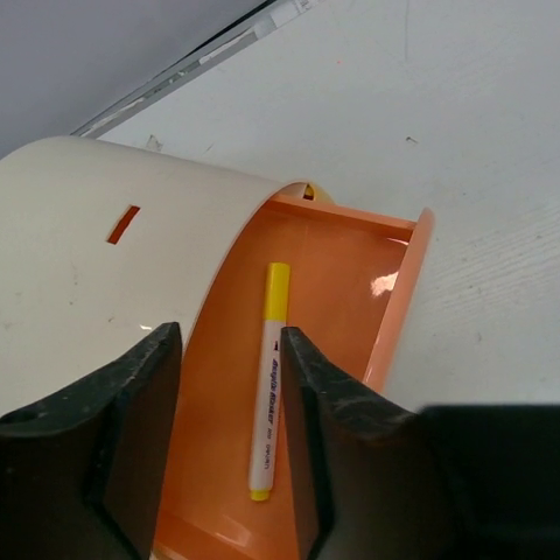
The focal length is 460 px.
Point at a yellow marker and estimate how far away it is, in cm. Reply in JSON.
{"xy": [279, 273], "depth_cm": 23.8}
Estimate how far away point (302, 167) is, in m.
0.43
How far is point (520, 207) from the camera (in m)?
0.36
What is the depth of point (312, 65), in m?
0.44
